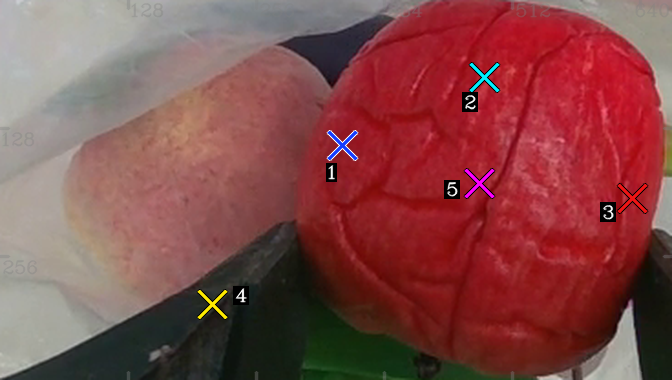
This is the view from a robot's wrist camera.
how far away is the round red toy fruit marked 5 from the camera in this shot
Somewhere near 4.6 inches.
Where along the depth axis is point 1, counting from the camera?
Maybe 5.1 inches.
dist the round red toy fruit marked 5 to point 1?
Roughly 1.0 inches in a straight line.
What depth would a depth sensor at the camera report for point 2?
Maybe 4.6 inches.
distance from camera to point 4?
Roughly 4.3 inches from the viewpoint.
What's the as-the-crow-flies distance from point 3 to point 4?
2.5 inches
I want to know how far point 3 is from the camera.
About 4.6 inches.
